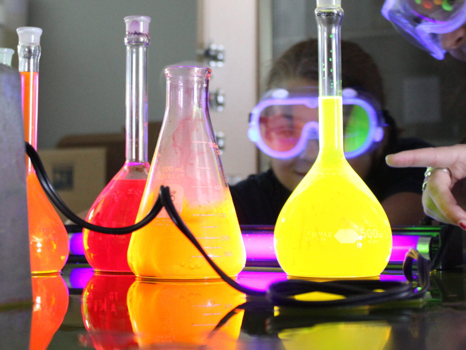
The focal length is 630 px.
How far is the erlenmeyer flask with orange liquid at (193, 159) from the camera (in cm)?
57.1
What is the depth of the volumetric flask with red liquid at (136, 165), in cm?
64.6
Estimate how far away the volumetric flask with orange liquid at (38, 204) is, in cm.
62.6
